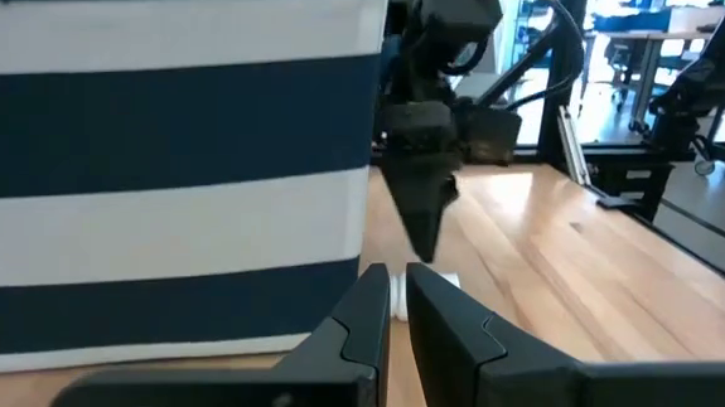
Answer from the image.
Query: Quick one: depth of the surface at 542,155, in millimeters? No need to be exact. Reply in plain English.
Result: Approximately 747 millimetres.
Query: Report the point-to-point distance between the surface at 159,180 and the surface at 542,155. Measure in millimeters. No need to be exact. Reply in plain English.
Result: I'd say 694 millimetres.
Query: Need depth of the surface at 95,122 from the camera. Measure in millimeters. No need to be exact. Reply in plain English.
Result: Somewhere near 191 millimetres.
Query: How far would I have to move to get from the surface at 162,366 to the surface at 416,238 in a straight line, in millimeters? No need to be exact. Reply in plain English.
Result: 208 millimetres or so.
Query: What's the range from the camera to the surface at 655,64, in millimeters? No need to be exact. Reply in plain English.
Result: 3103 millimetres.
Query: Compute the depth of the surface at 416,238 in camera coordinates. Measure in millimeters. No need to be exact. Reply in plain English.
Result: It's 326 millimetres away.
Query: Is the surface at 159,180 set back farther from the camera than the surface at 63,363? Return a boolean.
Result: False
